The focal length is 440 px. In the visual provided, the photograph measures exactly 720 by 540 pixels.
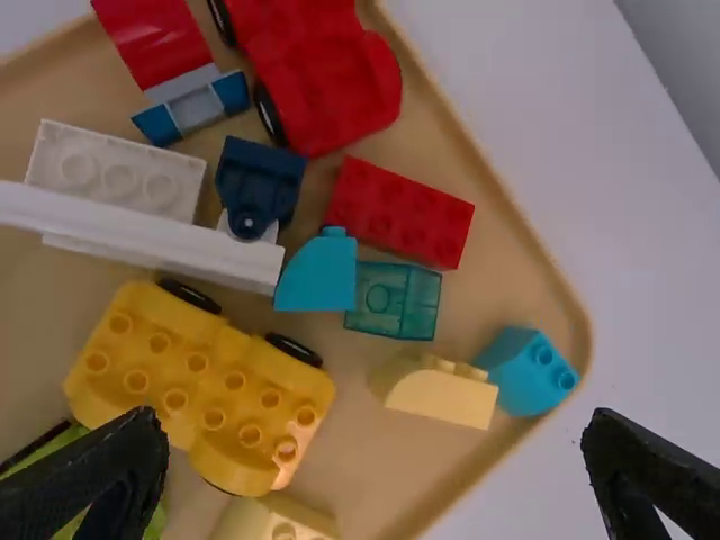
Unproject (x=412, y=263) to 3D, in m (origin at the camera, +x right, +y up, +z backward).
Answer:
(0.020, 0.005, -0.207)

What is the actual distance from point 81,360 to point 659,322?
287 millimetres

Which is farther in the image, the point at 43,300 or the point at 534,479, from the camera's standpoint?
the point at 534,479

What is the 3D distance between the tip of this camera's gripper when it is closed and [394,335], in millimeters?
94

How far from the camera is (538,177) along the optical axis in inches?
9.23

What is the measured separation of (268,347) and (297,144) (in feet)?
0.274

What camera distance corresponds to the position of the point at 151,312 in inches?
6.46

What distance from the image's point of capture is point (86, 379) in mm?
162

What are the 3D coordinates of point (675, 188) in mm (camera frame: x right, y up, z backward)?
(179, 50, -254)

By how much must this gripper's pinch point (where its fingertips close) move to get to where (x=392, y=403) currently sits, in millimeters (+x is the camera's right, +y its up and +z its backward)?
(9, -18, -84)

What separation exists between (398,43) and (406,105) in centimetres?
2.9

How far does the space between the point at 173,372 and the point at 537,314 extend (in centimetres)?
17.5

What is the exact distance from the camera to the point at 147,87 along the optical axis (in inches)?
6.74

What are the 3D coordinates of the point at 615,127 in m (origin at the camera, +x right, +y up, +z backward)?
(0.139, 0.083, -0.247)

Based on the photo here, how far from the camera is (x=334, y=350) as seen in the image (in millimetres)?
206

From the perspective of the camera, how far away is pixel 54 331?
0.182 m

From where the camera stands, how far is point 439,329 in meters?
0.217

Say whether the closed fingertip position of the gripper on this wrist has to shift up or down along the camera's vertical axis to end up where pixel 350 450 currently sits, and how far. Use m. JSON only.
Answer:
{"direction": "down", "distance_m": 0.049}

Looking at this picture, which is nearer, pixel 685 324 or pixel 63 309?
pixel 63 309

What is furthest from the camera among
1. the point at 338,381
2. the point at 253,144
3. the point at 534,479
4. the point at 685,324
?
the point at 685,324

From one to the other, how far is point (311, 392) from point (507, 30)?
0.692 ft

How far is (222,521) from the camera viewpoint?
19.1 centimetres

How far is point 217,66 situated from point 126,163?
61mm

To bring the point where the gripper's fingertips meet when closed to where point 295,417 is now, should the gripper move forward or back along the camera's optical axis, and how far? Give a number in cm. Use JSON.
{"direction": "forward", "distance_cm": 8.3}

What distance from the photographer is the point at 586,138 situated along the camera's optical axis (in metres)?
0.242

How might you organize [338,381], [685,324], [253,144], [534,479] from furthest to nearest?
[685,324]
[534,479]
[338,381]
[253,144]

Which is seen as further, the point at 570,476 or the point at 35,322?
the point at 570,476
